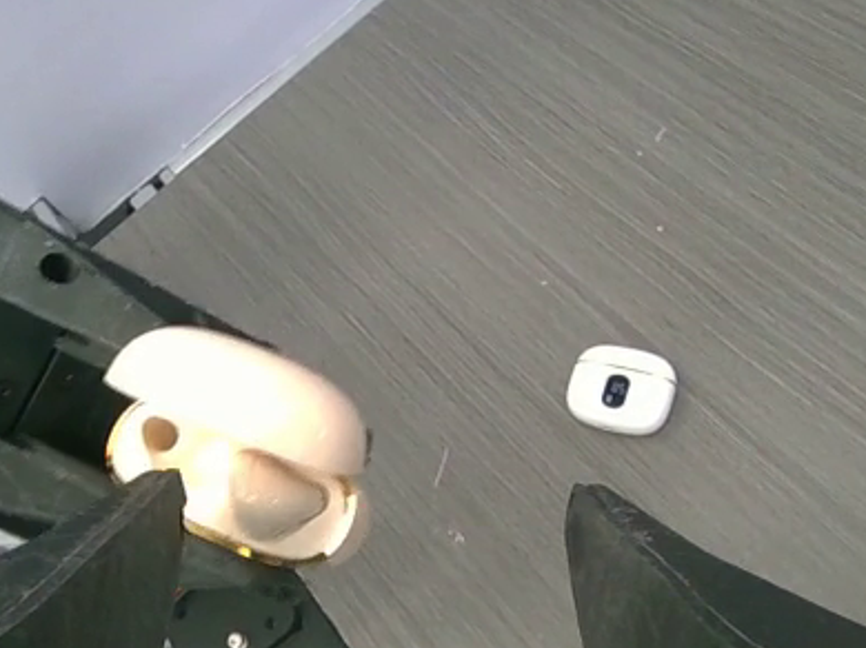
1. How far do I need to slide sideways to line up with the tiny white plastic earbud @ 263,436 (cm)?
2.0 cm to the left
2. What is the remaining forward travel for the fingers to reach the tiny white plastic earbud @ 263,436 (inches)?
0.5 in
